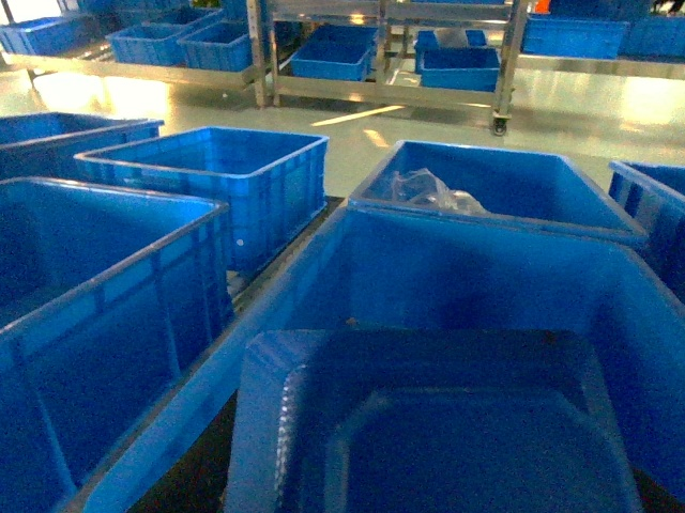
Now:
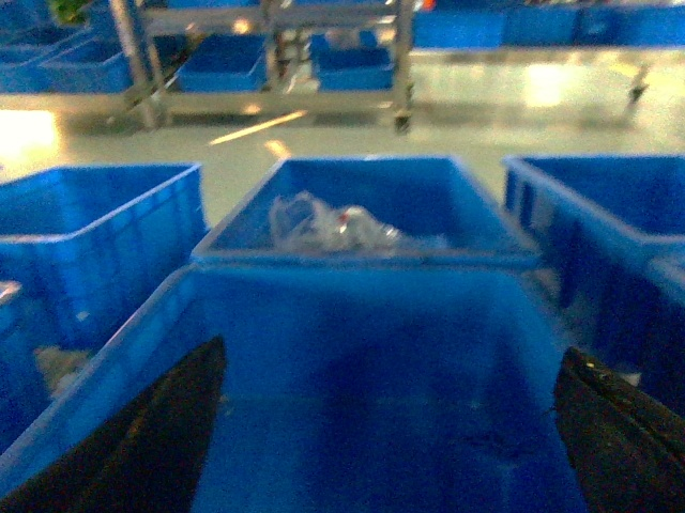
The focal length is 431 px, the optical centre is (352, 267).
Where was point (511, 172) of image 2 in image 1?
[617, 175]
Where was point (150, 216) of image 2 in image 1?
[292, 173]
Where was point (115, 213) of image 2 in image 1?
[274, 164]
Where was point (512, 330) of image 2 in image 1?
[615, 290]
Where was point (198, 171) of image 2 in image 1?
[326, 143]
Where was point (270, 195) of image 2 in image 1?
[392, 168]
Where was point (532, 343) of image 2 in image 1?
[635, 297]
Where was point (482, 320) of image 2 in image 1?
[586, 283]
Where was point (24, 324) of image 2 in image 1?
[223, 232]
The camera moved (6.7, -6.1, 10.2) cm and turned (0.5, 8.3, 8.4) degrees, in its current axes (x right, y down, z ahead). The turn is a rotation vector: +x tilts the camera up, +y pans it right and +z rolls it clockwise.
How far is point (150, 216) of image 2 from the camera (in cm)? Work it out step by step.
In image 1: (292, 173)
Lens distortion: small
Without the rotation = (292, 173) rotated by (-0.5, -8.3, -8.4) degrees = (214, 189)
Disparity in x = 214 - 150 = 64 px
Pixels from centre = 214 - 352 = -138 px
Depth = (focal length · move right - pixels from centre · move ahead) / disparity = (431 · 6.7 - (-138) · 10.2) / 64 = (2887.7 - (-1407.6)) / 64 = 4295.3 / 64 = 67.1 cm
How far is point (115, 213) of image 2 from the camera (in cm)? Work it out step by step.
In image 1: (274, 164)
Lens distortion: small
Without the rotation = (274, 164) rotated by (-0.5, -8.3, -8.4) degrees = (193, 182)
Disparity in x = 193 - 115 = 78 px
Pixels from centre = 193 - 352 = -159 px
Depth = (focal length · move right - pixels from centre · move ahead) / disparity = (431 · 6.7 - (-159) · 10.2) / 78 = (2887.7 - (-1621.8)) / 78 = 4509.5 / 78 = 57.8 cm
